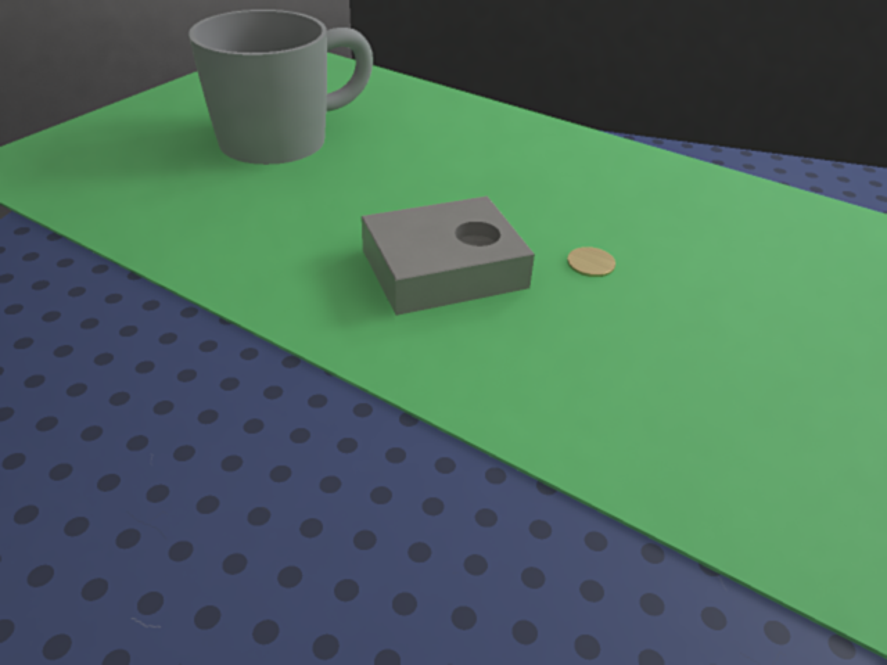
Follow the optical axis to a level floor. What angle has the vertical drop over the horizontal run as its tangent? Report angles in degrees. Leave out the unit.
40
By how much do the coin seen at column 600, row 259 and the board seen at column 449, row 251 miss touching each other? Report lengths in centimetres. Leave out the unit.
2.4
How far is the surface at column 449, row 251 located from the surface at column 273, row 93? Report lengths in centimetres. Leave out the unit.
13.9
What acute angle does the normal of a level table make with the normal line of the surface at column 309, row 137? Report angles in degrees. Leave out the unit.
83
